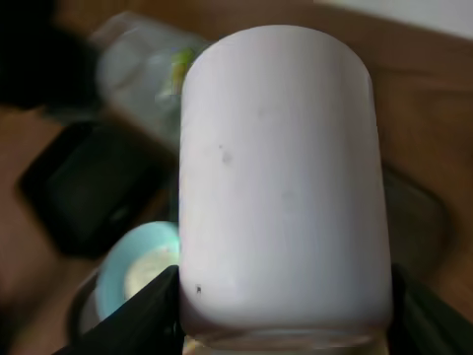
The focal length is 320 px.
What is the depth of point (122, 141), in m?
0.571
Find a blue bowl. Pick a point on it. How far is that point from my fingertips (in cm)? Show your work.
Where the fingertips would meet: pixel (278, 293), depth: about 9.5 cm
Blue bowl: pixel (154, 236), depth: about 38.8 cm
Ahead = object depth - fingertip depth = 38.8 - 9.5 = 29.3 cm
Right of the fingertips: about -15.1 cm
Down from the fingertips: about 3.8 cm
Distance = sqrt(ahead^2 + right^2 + down^2) = sqrt(29.3^2 + (-15.1)^2 + 3.8^2) = 33.2 cm
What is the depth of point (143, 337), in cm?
6.6
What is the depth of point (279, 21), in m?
0.573
